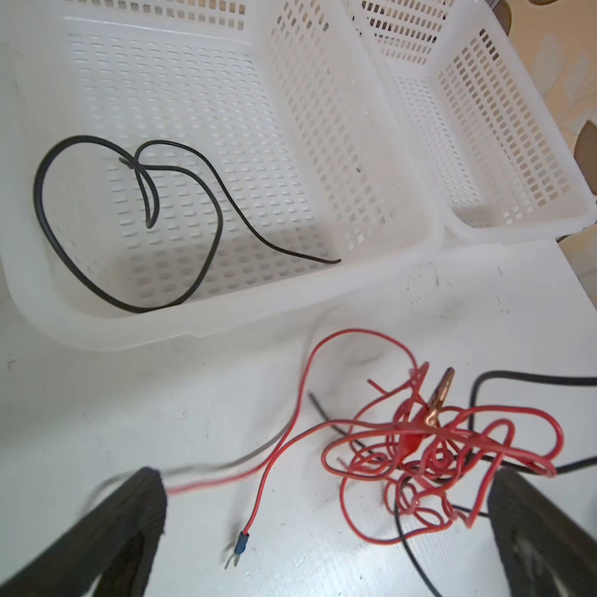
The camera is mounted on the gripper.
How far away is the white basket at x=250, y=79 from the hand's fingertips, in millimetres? 393
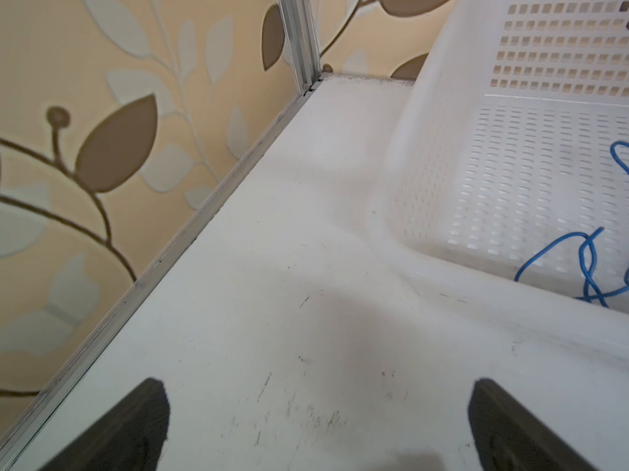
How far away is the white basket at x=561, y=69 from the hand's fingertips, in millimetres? 416
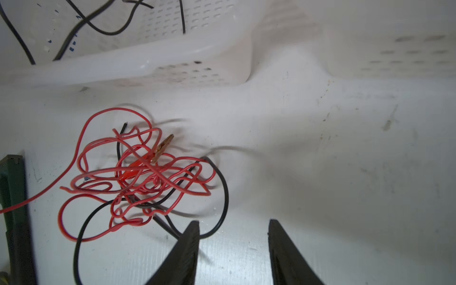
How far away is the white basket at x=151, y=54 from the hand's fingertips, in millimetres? 101
